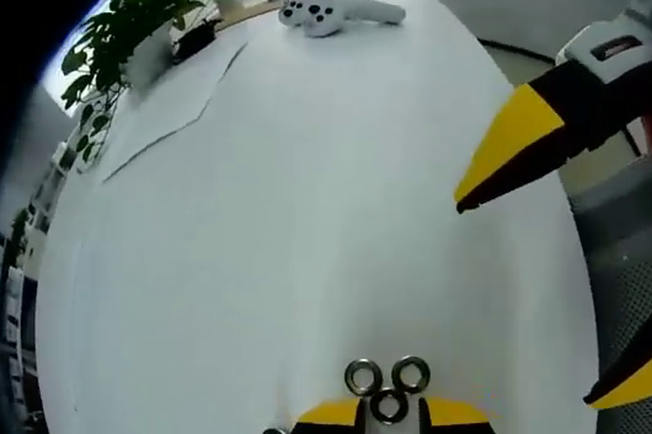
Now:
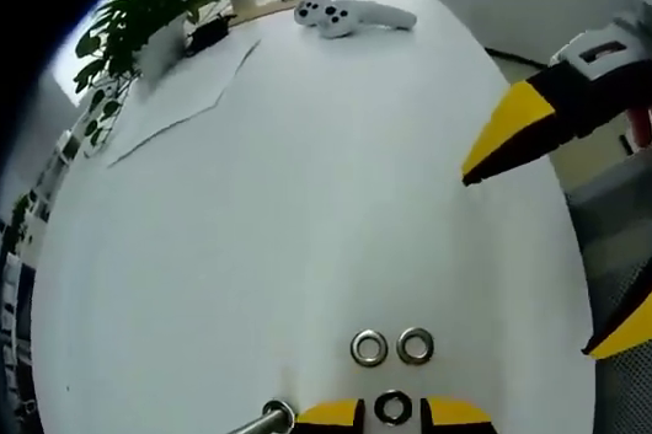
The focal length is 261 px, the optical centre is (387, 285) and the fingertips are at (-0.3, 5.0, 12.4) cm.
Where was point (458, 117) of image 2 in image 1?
[455, 122]
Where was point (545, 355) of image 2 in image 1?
[547, 370]
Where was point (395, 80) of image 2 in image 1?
[386, 82]
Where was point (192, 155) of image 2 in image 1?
[183, 168]
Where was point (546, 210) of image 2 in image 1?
[550, 220]
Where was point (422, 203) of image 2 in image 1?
[418, 221]
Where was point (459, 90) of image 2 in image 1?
[455, 91]
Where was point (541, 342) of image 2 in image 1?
[543, 357]
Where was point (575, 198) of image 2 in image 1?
[579, 204]
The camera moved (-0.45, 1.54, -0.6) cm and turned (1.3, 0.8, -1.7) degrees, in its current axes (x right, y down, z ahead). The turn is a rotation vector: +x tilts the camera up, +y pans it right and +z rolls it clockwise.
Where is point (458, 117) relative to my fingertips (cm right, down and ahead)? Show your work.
In image 1: (455, 122)
Lens distortion: too large to triangulate
Depth by eye ≈ 17.5 cm
Right of the camera ≈ 5.7 cm
Down from the camera ≈ -13.7 cm
Offset = (right, down, depth) - fingertips = (5.7, -13.7, 17.5) - (-0.3, 5.0, 12.4) = (6.0, -18.7, 5.1) cm
Between the fingers? no
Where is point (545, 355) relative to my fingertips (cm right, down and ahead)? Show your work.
In image 1: (547, 370)
Lens distortion: too large to triangulate
Depth by eye ≈ 13.2 cm
Right of the camera ≈ 9.5 cm
Down from the camera ≈ 4.3 cm
Offset = (right, down, depth) - fingertips = (9.5, 4.3, 13.2) - (-0.3, 5.0, 12.4) = (9.8, -0.7, 0.8) cm
Between the fingers? no
